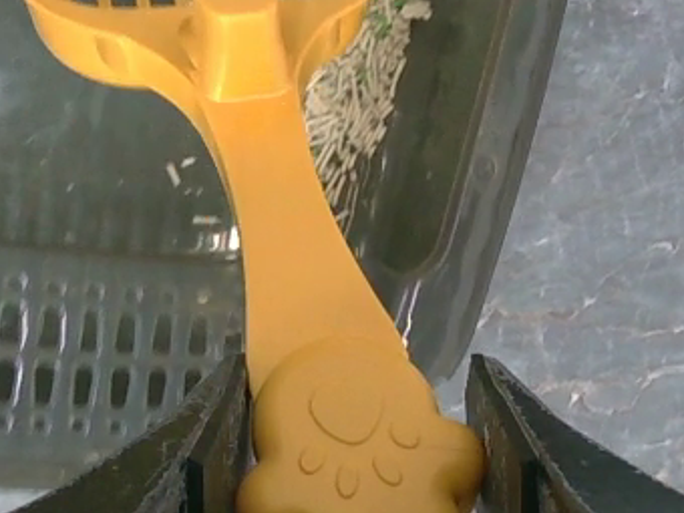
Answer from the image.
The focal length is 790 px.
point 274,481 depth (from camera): 118mm
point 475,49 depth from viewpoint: 288mm
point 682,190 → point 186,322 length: 232mm
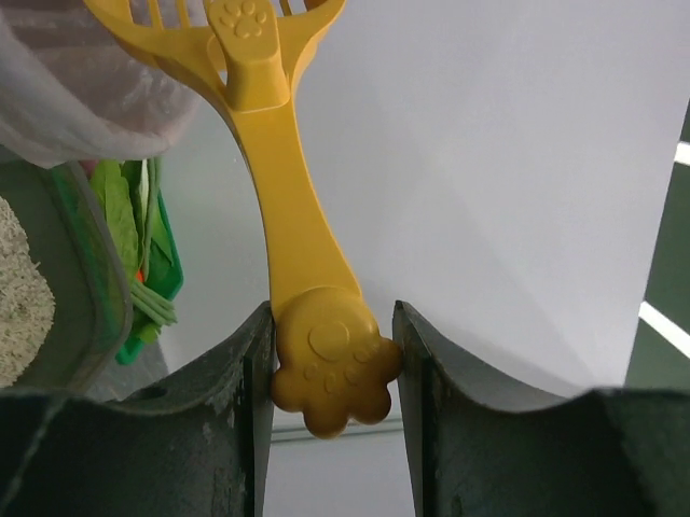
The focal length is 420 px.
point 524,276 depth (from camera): 778mm
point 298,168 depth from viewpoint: 136mm
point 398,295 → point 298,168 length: 668mm
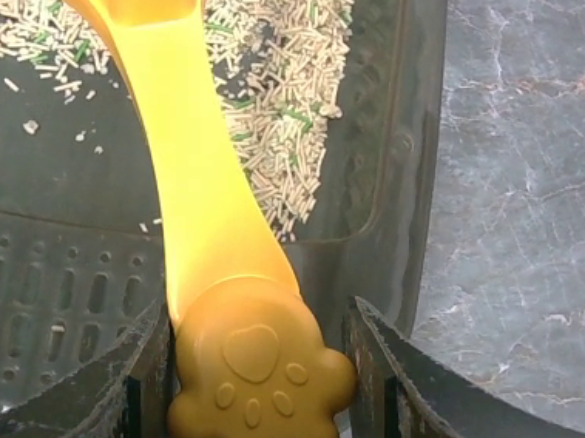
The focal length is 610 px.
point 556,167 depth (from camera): 334mm
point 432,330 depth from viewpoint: 290mm
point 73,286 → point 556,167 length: 266mm
